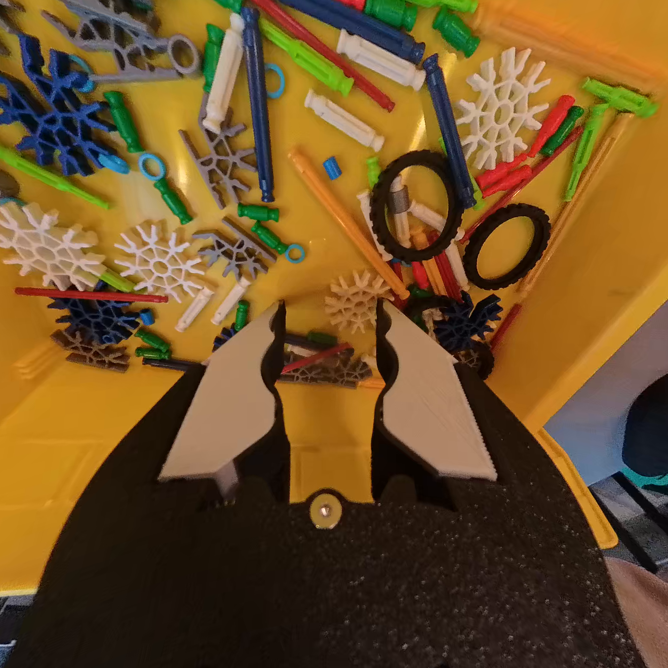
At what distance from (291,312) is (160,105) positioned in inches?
3.86

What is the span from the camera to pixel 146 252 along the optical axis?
0.127 metres

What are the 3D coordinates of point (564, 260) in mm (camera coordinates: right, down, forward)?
(124, -40, 150)

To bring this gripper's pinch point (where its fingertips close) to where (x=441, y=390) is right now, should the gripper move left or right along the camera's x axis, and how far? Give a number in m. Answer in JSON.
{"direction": "right", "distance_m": 0.032}

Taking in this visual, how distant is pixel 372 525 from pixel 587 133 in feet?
0.575

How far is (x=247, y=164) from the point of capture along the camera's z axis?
11.0 cm

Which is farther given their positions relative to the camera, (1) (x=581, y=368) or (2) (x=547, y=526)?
(1) (x=581, y=368)

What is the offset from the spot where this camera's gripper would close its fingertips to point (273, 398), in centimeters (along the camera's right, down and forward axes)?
(-1.7, 3.3, -7.2)

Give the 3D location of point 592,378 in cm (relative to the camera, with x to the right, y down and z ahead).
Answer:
(21.3, 3.7, 23.1)

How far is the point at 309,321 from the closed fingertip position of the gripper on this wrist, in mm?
19

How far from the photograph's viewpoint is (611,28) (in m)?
0.099

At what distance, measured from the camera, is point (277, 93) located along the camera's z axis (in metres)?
0.101

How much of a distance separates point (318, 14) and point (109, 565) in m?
0.153

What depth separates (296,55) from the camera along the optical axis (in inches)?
3.75

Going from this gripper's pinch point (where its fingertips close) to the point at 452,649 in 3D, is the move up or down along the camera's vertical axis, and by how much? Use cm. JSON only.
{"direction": "down", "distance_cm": 5.7}

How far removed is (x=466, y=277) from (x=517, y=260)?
3.3 centimetres

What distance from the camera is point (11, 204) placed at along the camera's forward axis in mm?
106

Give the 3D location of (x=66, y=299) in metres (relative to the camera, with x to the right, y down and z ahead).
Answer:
(-0.129, -0.017, 0.136)

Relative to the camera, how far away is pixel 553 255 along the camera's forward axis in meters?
0.155

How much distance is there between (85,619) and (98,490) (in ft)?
0.078

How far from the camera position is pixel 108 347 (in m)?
0.157

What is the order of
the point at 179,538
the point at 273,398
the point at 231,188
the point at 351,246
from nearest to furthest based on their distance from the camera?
1. the point at 179,538
2. the point at 273,398
3. the point at 231,188
4. the point at 351,246

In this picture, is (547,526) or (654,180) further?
(654,180)

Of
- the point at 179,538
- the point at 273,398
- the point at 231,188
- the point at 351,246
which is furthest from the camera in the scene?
the point at 351,246

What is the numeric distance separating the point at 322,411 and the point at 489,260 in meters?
0.132

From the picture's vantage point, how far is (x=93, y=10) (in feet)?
0.264
